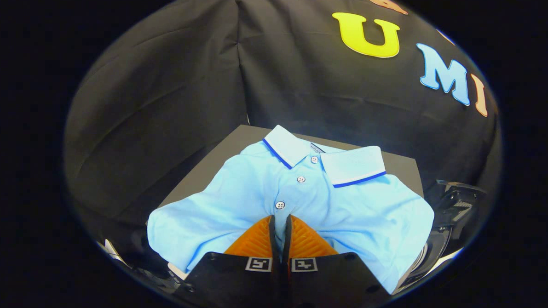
- Can you see the dark grey board?
- Yes
- what depth is the spot at (290, 163) at
- Approx. 8.9 inches
- Say the depth of the light blue polo shirt @ (244, 202). Not visible? Then just say "can't see it".
- Approx. 7.0 inches
